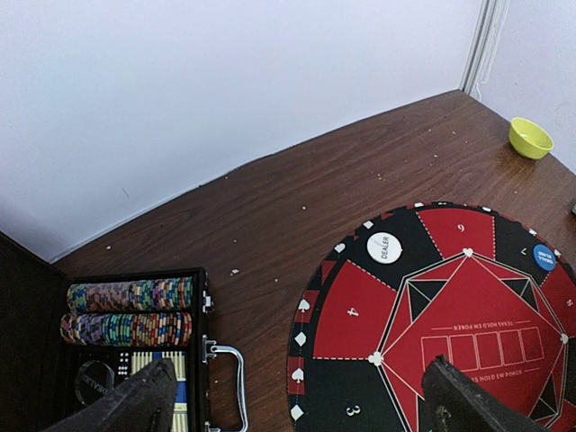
Prompt: What is the distance between the blue button at pixel (544, 257) and the metal handle at pixel (241, 388), measured point to point? A rough figure will do.
Response: 476mm.

Prompt: What is the distance between the surface at (402, 344) and the surface at (400, 172), measured point to point? A rough figure will do.
Response: 290mm.

Prompt: What is the distance between the surface at (535, 332) and the surface at (192, 212), measured point to point? A rough figure will do.
Response: 526mm.

Prompt: What is the distance between the surface at (320, 175) and the surface at (445, 200), measured point to point? A rough figure will do.
Response: 210mm.

